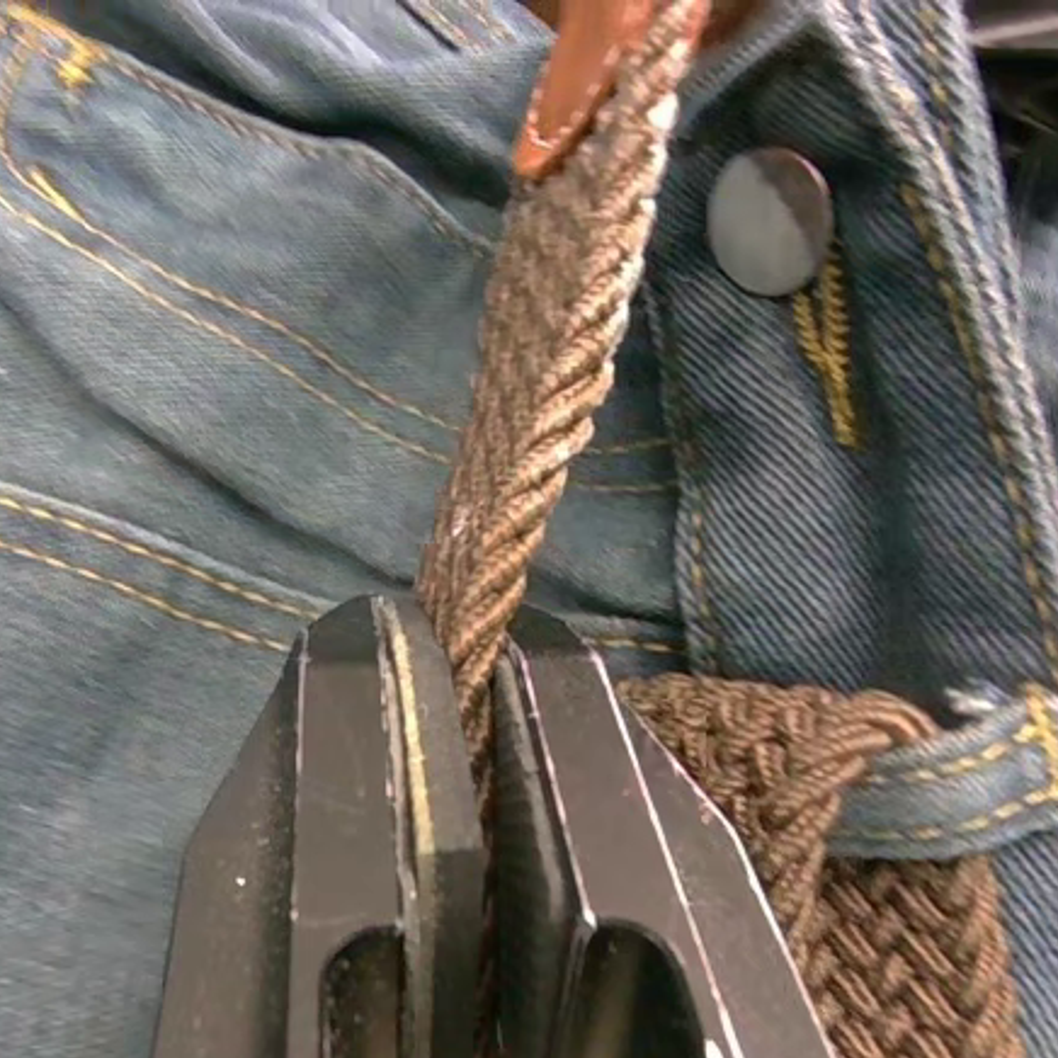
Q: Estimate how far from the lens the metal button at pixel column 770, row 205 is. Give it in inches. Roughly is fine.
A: The depth is 4 inches.
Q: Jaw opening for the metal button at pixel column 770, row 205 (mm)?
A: The metal button at pixel column 770, row 205: about 14 millimetres.
